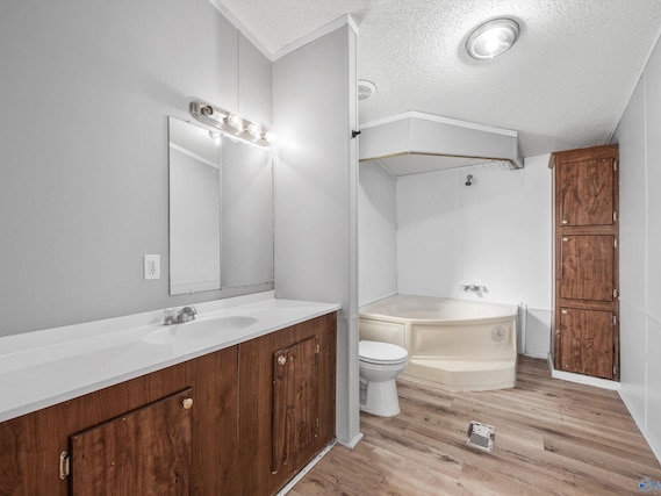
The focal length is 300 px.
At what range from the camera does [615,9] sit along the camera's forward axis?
5.35 ft

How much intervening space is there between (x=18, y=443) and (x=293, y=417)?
42.3 inches

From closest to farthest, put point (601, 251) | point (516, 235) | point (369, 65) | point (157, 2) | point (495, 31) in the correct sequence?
point (157, 2)
point (495, 31)
point (369, 65)
point (601, 251)
point (516, 235)

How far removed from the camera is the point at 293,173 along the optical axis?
202 cm

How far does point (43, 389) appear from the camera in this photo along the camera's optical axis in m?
0.72

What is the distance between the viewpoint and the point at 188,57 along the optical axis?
1551 millimetres

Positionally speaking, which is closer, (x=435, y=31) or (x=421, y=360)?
(x=435, y=31)

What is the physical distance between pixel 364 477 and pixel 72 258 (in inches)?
67.8

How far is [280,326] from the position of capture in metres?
1.37

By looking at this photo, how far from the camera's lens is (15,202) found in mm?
965

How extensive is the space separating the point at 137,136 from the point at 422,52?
1.76 m

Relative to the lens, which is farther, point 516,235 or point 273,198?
point 516,235

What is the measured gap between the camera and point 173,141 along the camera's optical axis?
1.47m

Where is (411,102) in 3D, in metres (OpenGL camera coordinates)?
(0.68, 1.24, -2.63)

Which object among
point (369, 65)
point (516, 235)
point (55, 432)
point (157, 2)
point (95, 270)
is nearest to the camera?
point (55, 432)

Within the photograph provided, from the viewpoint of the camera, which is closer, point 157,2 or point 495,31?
point 157,2

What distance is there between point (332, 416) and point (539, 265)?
3.05 metres

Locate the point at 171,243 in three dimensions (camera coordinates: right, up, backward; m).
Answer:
(-0.79, 0.02, -1.46)

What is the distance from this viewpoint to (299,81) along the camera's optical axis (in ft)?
6.58

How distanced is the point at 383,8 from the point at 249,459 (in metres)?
2.32

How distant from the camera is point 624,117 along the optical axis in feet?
8.55

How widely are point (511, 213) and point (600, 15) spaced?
236 centimetres

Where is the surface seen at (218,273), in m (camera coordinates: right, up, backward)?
(-0.65, -0.15, -1.71)
